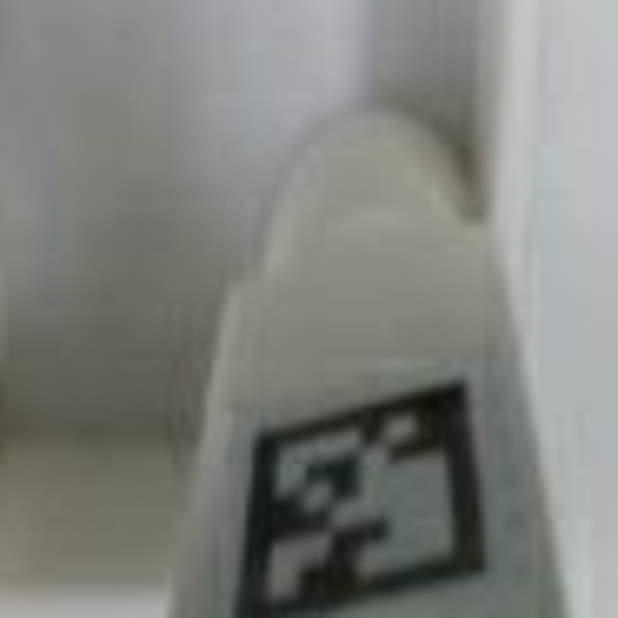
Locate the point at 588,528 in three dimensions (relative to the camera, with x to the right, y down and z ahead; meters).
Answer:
(0.036, 0.016, 0.133)

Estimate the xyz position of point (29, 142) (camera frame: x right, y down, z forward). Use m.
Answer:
(-0.039, -0.013, 0.151)

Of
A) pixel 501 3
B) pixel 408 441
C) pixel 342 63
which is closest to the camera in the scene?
pixel 408 441

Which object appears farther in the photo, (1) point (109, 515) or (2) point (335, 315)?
(1) point (109, 515)

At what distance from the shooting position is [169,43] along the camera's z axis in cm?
14.8

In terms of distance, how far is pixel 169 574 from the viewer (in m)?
0.141

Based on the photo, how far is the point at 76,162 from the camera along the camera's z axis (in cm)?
15.2

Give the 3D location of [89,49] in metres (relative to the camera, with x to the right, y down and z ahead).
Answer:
(-0.030, -0.020, 0.149)

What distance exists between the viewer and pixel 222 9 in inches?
5.79

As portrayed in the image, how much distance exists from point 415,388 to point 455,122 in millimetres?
53

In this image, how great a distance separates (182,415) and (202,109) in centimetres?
2.7

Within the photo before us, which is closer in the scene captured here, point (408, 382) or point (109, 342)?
point (408, 382)

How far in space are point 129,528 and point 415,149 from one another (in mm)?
49

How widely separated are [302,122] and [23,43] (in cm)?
3.8

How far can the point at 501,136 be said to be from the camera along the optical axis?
125mm

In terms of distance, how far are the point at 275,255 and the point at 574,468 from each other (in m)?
0.043

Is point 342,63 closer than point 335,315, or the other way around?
point 335,315

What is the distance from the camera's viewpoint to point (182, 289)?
0.509ft

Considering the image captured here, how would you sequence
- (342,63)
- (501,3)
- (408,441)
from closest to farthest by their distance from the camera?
1. (408,441)
2. (501,3)
3. (342,63)

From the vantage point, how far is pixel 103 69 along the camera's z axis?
0.149 meters

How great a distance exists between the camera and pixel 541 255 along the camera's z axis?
0.127 m

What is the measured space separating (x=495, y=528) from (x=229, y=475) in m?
0.026

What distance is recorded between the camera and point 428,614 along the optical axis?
80 millimetres
